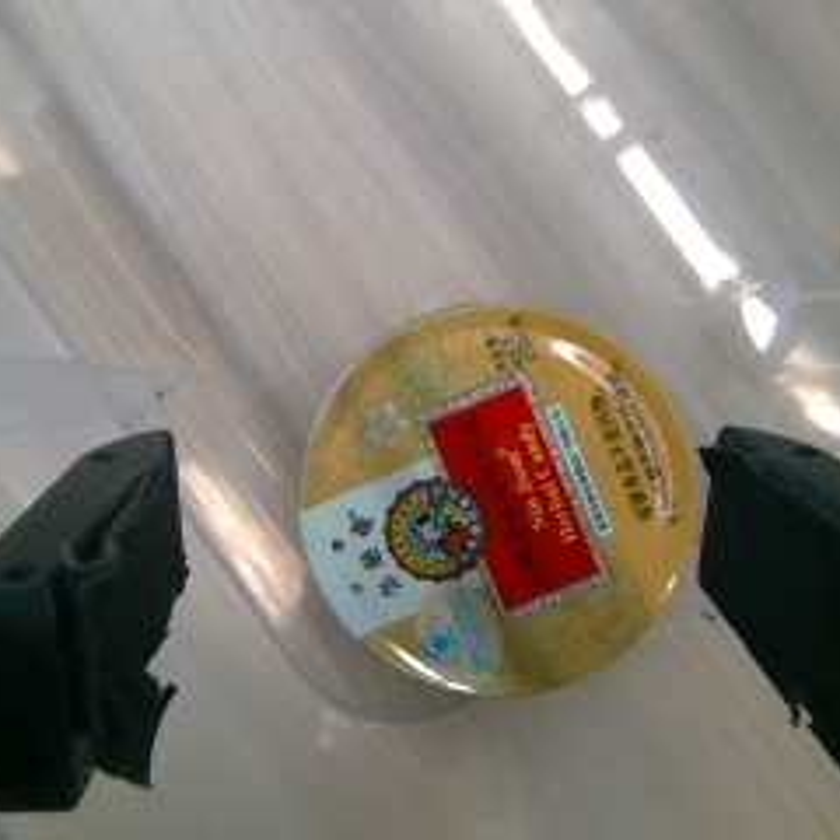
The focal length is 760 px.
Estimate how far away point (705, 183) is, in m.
0.156
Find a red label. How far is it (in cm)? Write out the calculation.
Pixel: (488, 435)
Edge pixels: (476, 405), (555, 592)
Span in pixels = √((555 - 476)² + (592 - 405)²) = 203 px
Physical span ≈ 3.5 cm
Distance from the camera = focal length · physical span / span in pixels = 760 · 3.5 / 203 = 13.1 cm
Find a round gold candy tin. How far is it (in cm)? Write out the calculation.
Pixel: (498, 498)
Edge pixels: (498, 306), (498, 694)
Span in pixels = 694 - 306 = 388 px
Physical span ≈ 6.8 cm
Distance from the camera = focal length · physical span / span in pixels = 760 · 6.8 / 388 = 13.3 cm
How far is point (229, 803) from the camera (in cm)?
16.4
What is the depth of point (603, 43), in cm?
15.6
